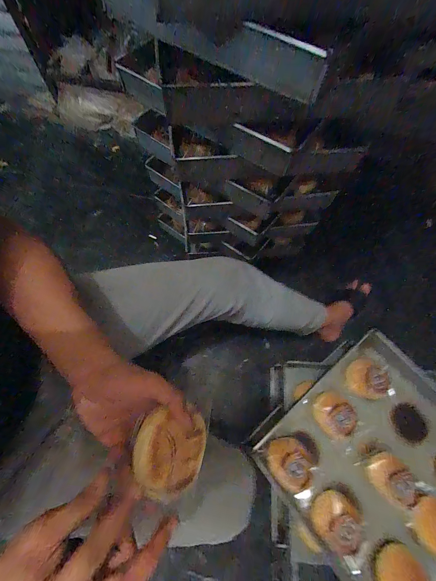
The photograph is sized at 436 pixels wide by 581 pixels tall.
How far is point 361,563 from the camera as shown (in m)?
0.443

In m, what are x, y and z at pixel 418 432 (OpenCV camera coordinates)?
(0.456, 0.323, 0.541)

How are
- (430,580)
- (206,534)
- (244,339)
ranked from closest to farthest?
(206,534), (430,580), (244,339)

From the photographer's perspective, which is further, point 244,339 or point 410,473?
point 244,339

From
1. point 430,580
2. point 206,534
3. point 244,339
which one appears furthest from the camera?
point 244,339

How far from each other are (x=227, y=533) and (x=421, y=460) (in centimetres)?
44.3

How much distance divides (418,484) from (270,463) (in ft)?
1.020

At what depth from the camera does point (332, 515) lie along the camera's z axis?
45.3 centimetres

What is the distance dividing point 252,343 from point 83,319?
23.50 inches

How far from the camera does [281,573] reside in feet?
1.895

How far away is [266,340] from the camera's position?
80.1 centimetres

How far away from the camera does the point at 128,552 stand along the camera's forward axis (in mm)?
219

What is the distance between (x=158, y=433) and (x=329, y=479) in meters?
0.450

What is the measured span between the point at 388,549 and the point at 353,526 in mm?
98

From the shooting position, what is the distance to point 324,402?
538mm

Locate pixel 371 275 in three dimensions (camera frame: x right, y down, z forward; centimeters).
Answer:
(46.1, -4.6, 71.7)

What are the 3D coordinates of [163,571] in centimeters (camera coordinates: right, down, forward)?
(-13.3, 68.6, 58.1)

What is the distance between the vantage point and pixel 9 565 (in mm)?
193

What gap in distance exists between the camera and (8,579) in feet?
0.613

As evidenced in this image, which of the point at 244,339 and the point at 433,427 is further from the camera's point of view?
the point at 244,339

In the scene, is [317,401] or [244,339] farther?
[244,339]

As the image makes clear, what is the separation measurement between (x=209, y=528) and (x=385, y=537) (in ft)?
1.176

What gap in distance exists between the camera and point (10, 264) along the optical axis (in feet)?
1.020
